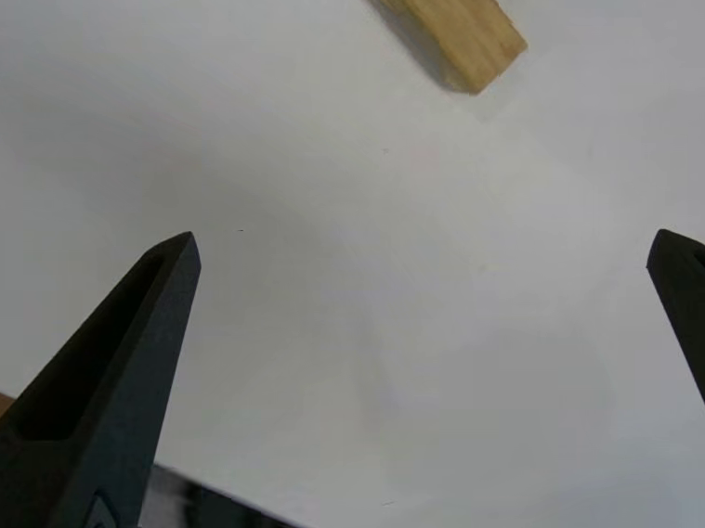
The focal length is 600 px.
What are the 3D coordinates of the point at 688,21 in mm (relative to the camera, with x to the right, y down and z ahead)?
(161, -116, 278)

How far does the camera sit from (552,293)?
12.35 inches

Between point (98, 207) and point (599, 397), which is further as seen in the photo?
point (599, 397)

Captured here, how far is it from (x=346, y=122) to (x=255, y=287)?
0.288 ft

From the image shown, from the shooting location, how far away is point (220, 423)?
0.307 metres

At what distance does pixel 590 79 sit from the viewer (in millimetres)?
280

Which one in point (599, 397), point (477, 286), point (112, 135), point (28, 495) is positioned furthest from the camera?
point (599, 397)

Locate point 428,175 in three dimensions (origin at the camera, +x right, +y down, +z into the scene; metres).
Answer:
(0.036, -0.042, 0.283)

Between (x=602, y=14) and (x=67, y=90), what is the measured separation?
0.771 feet

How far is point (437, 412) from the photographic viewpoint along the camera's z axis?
326mm

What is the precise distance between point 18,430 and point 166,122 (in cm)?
20.0

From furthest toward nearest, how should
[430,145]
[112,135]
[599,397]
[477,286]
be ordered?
[599,397] > [477,286] > [430,145] > [112,135]

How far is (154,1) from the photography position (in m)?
0.243

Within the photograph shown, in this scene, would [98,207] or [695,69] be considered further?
[695,69]

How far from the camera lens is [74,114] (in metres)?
0.251

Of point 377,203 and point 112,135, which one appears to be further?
point 377,203

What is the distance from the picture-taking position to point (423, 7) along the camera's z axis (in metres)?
0.227

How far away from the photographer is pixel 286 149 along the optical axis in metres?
0.269

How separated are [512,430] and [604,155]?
16.1 centimetres

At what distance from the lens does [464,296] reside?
1.004 ft

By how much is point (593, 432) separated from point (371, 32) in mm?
259

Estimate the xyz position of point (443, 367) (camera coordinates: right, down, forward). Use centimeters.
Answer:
(4.9, 5.5, 31.8)

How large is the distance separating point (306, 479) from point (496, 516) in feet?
0.401
